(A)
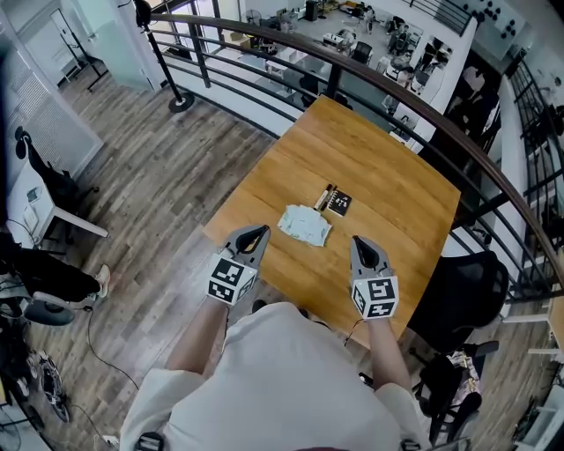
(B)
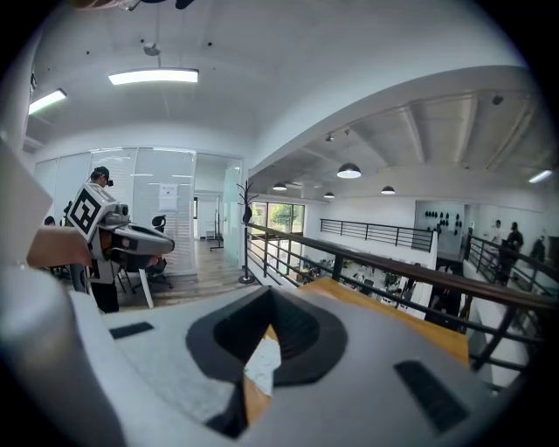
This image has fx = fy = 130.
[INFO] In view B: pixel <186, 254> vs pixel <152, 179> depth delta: 0.5 metres
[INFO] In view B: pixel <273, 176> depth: 5.7 metres
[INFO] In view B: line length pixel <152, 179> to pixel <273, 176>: 4.7 metres
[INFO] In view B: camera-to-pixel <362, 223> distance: 6.0 metres
